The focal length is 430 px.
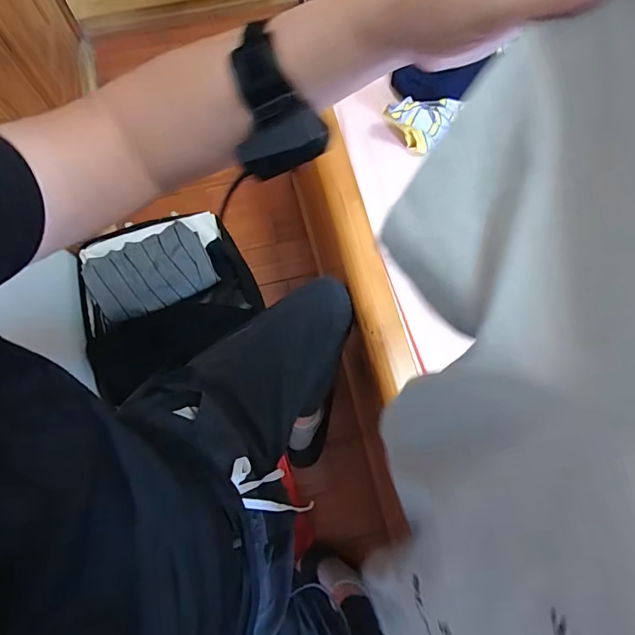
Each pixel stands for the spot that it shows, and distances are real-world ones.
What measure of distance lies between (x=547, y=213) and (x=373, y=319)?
532 mm

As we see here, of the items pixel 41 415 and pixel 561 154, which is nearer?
pixel 561 154

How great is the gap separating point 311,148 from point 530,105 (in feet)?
0.47

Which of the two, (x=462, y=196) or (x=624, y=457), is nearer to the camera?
(x=624, y=457)

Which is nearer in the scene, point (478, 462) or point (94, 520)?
point (478, 462)

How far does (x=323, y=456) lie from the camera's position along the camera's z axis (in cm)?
114.5

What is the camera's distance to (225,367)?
644 mm

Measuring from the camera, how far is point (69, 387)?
327 mm

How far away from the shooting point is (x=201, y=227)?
3.431ft

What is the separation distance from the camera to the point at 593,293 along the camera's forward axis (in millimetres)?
185

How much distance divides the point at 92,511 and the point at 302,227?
1073 mm

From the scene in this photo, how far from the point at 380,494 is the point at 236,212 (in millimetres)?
871

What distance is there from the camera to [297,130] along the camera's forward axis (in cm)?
30.3

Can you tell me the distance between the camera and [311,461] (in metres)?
1.14

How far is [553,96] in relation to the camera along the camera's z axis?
20.3 centimetres

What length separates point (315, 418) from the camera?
1.00m

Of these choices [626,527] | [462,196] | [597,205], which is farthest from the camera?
[462,196]

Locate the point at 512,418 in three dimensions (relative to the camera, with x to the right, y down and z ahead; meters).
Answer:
(0.093, 0.048, 0.208)

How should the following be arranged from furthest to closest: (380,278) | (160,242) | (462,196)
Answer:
1. (160,242)
2. (380,278)
3. (462,196)

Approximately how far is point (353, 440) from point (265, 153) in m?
0.93

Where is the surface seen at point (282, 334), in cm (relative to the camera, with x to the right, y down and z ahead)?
(-5.4, 2.7, 68.1)

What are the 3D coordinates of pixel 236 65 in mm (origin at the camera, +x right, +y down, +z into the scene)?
(-57, -177, 304)

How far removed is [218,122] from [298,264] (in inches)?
37.44
